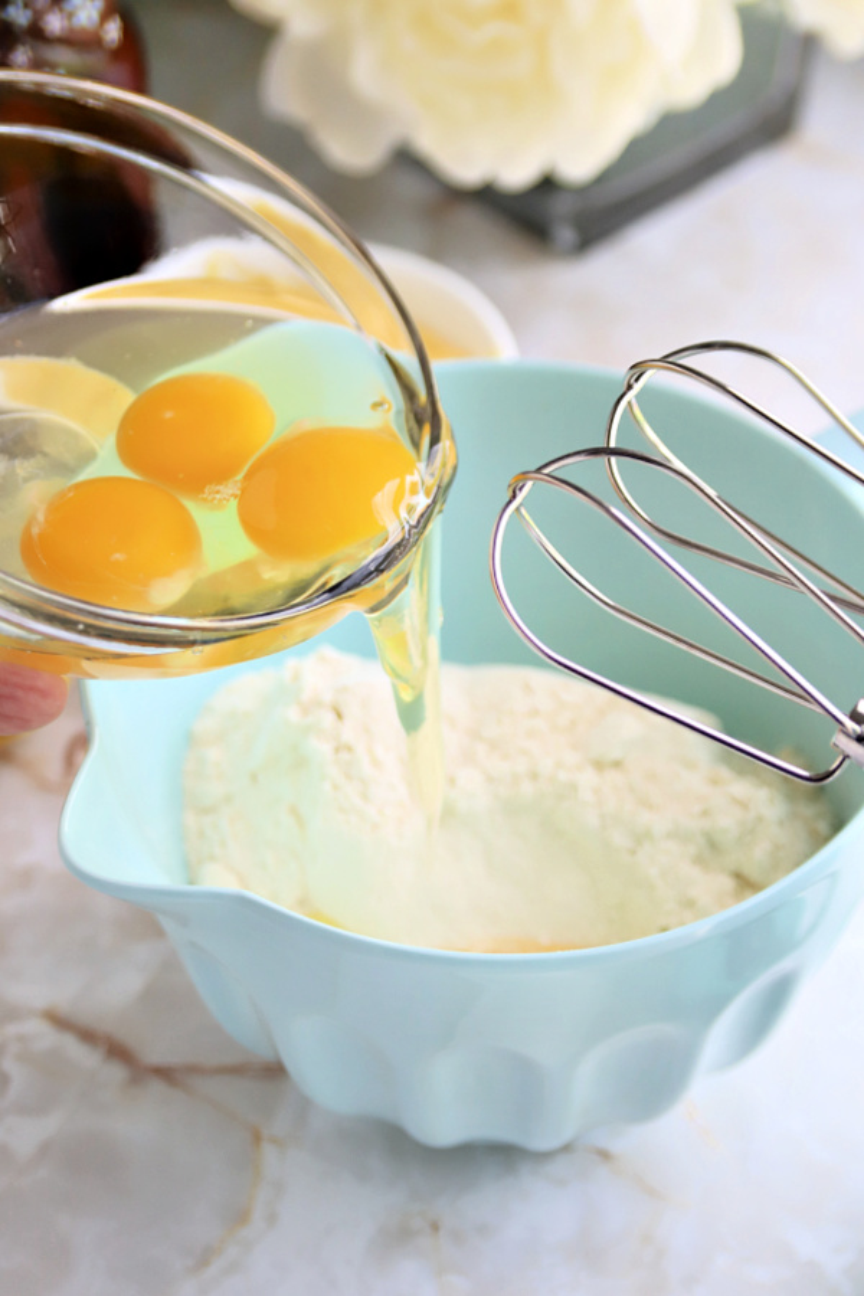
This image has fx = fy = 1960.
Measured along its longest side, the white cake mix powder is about 0.158 m.
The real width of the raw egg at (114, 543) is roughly 0.041 m.
